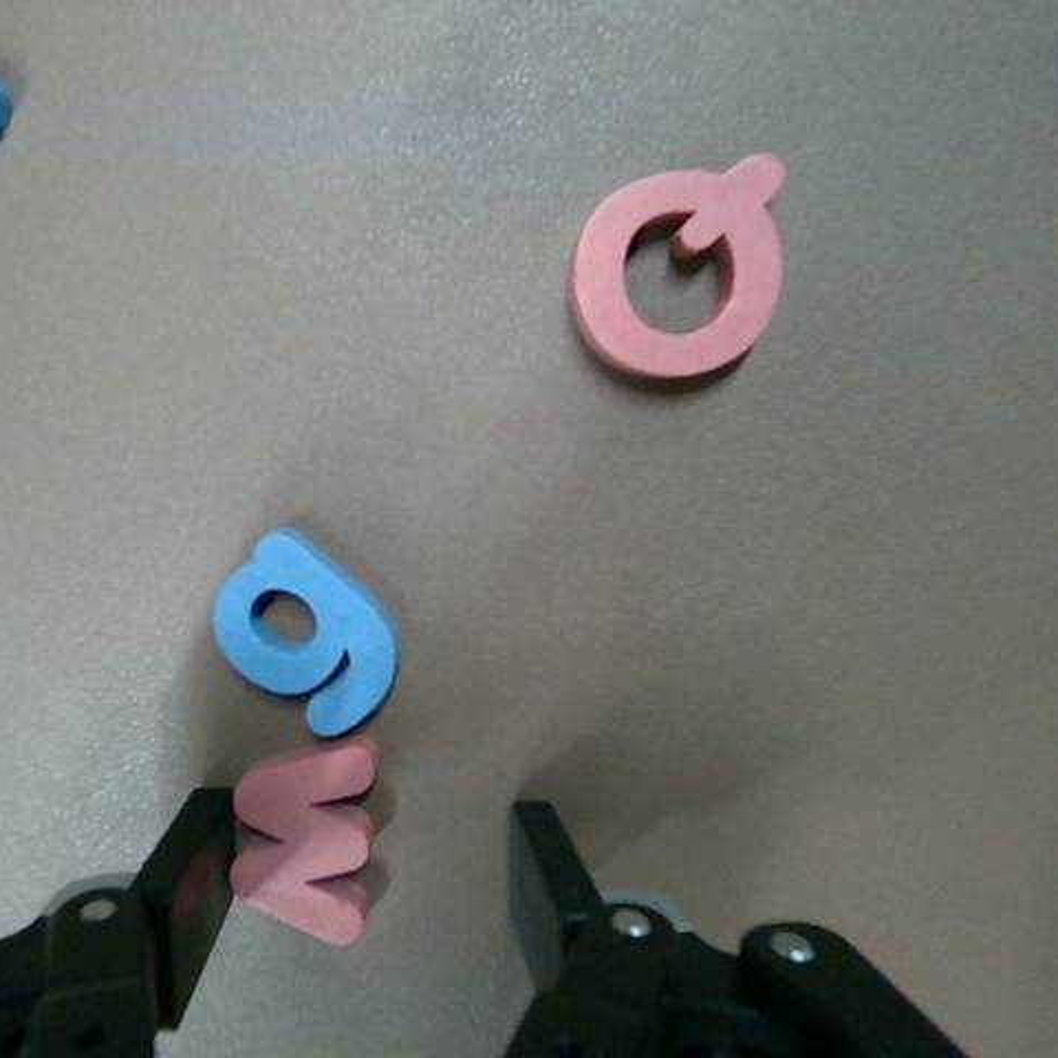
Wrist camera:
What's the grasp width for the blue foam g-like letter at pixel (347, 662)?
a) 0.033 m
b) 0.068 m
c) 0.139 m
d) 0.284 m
a) 0.033 m
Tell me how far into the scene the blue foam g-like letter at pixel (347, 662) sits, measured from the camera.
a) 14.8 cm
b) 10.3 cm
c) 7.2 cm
a) 14.8 cm
